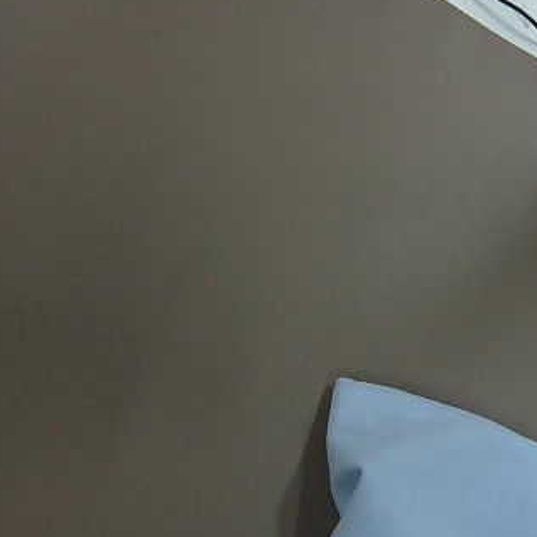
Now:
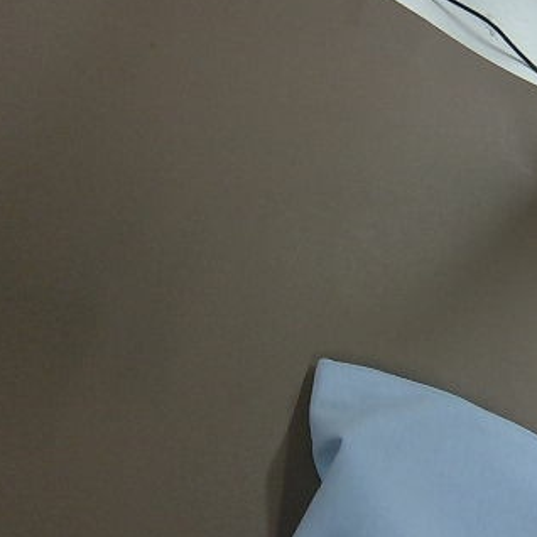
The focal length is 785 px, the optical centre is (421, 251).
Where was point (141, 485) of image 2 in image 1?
[135, 524]
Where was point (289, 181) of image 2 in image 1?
[306, 182]
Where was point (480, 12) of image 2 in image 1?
[513, 2]
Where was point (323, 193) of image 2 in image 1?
[343, 195]
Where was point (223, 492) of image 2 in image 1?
[228, 530]
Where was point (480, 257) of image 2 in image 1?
[515, 265]
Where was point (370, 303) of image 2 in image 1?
[394, 316]
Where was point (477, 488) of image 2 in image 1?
[512, 523]
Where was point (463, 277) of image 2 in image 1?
[497, 287]
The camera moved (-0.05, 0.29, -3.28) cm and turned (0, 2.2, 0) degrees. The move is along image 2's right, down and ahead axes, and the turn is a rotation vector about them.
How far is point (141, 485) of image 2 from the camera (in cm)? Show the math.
Match in image 1: (135, 524)
Lens distortion: small
With the camera's turn undone = (135, 524) rotated by (0, -2.2, 0) degrees = (100, 528)
Shift in y = 528 - 485 = 43 px
Pixels from centre = 528 - 251 = 277 px
Depth = (focal length * move down - pixels from centre * move ahead) / shift = (785 * 0.29 - 277 * (-3.28)) / 43 = (227.65 - (-908.56)) / 43 = 1136.21 / 43 = 26.4 cm
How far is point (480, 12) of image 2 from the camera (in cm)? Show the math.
Match in image 1: (513, 2)
Lens distortion: small
With the camera's turn undone = (513, 2) rotated by (0, -2.2, 0) degrees = (483, 3)
Shift in y = 3 - 12 = -9 px, too small to triangulate
Depth by eye: about 65.9 cm
